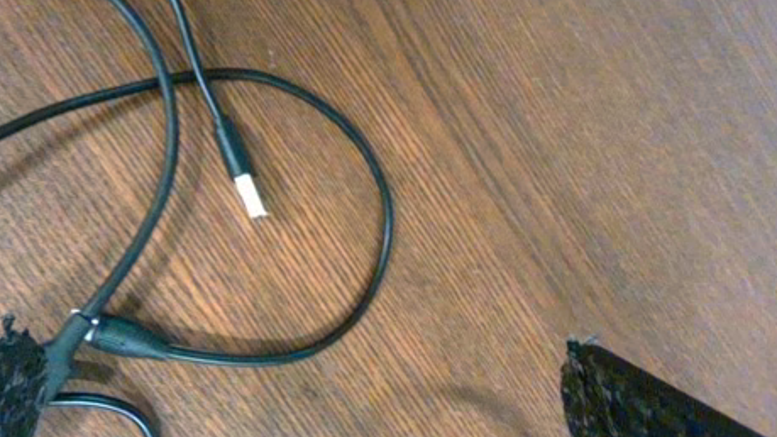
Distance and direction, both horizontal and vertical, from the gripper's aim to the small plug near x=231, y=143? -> 2.6 centimetres to the left and 0.6 centimetres up, then it's aligned.
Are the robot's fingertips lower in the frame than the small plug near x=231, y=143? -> Yes.
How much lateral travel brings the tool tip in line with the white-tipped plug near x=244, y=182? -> It's 2.1 centimetres to the left.
